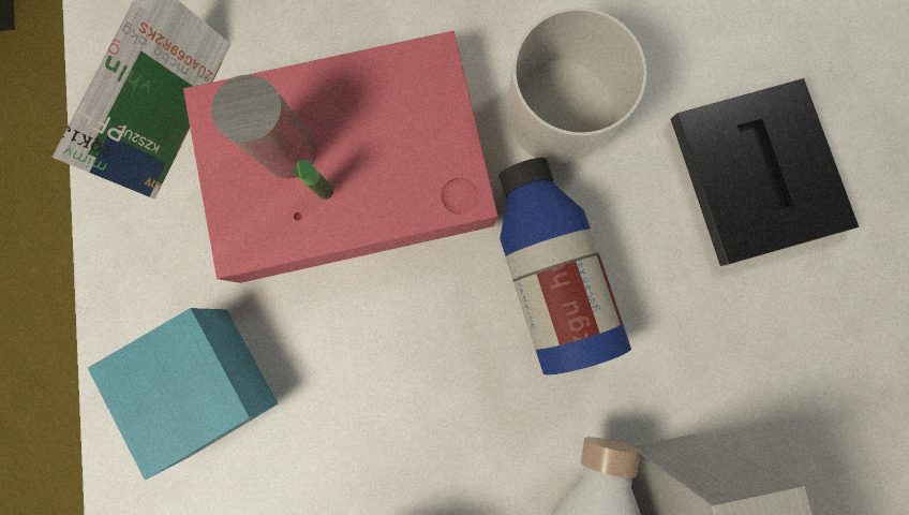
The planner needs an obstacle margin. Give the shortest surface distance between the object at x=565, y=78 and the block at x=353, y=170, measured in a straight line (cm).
2
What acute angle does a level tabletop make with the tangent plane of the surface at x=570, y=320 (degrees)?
14
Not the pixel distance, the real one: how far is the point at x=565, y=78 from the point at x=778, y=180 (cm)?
15
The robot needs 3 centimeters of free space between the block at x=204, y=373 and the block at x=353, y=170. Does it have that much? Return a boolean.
False
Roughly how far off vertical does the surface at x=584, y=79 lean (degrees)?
90
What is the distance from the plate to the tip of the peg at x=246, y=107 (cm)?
7
